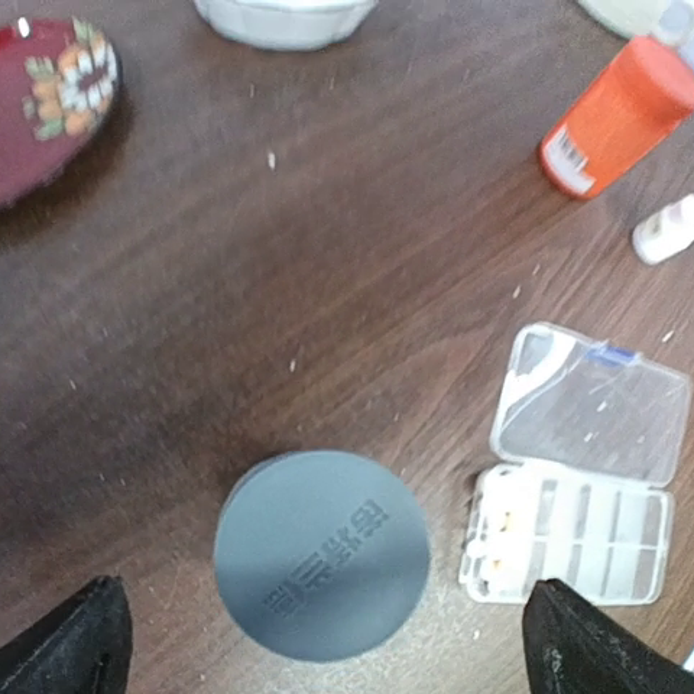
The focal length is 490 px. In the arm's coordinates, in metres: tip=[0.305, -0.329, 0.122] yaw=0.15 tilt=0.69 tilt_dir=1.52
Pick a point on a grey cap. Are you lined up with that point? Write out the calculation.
Grey cap: at (321, 542)
Where the gripper would land, going straight down: (323, 604)
Gap right in the image ≈ 0.000 m
Gap up in the image ≈ 0.015 m
Image right, in the arm's axes = (cos(yaw), sin(yaw)) = (cos(0.15), sin(0.15)) = (0.989, 0.149)
Image up, in the arm's axes = (-sin(yaw), cos(yaw)) = (-0.149, 0.989)
Move = gap right * image right + gap up * image up = 0.000 * (0.989, 0.149) + 0.015 * (-0.149, 0.989) = (-0.002, 0.015) m
Target = tip + move = (0.305, -0.329) + (-0.002, 0.015) = (0.303, -0.314) m
Distance to move = sqrt((-0.002)^2 + 0.015^2) = 0.015 m
Lined up (within 0.02 m)? 0.015 < 0.02, so yes
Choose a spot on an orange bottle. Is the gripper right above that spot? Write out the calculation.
Orange bottle: at (647, 93)
Where the gripper would land, going straight down: (323, 604)
Gap right in the image ≈ 0.168 m
Gap up in the image ≈ 0.209 m
Image right, in the arm's axes = (cos(yaw), sin(yaw)) = (cos(0.15), sin(0.15)) = (0.989, 0.149)
Image up, in the arm's axes = (-sin(yaw), cos(yaw)) = (-0.149, 0.989)
Move = gap right * image right + gap up * image up = 0.168 * (0.989, 0.149) + 0.209 * (-0.149, 0.989) = (0.135, 0.232) m
Target = tip + move = (0.305, -0.329) + (0.135, 0.232) = (0.440, -0.097) m
Distance to move = sqrt(0.135^2 + 0.232^2) = 0.268 m
Lined up (within 0.02 m)? 0.268 >= 0.02, so no
